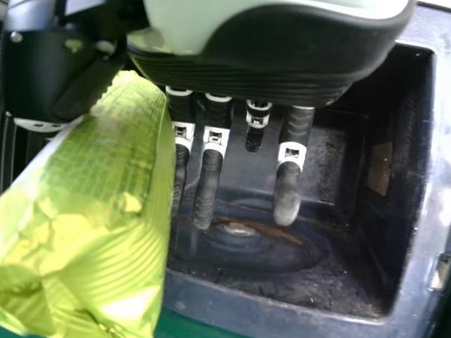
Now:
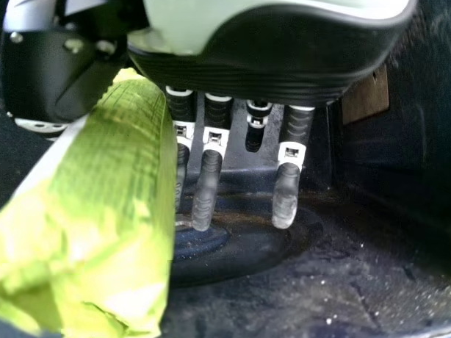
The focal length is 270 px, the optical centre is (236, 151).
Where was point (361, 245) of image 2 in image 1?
[345, 271]
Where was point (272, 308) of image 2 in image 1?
[290, 290]
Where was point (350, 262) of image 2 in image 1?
[334, 279]
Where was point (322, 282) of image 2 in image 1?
[315, 285]
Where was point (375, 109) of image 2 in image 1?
[380, 191]
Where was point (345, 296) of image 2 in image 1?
[323, 293]
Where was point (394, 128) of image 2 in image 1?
[384, 210]
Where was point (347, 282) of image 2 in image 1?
[327, 288]
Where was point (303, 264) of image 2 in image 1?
[310, 274]
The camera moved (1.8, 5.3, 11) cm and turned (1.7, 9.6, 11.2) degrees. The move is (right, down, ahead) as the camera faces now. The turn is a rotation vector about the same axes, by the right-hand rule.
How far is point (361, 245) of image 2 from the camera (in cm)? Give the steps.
Same point in image 1: (345, 271)
Lens distortion: too large to triangulate
Estimated depth ≈ 12.6 cm
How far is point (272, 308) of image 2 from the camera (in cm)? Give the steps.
Same point in image 1: (290, 290)
Lens distortion: too large to triangulate
Estimated depth ≈ 7.9 cm
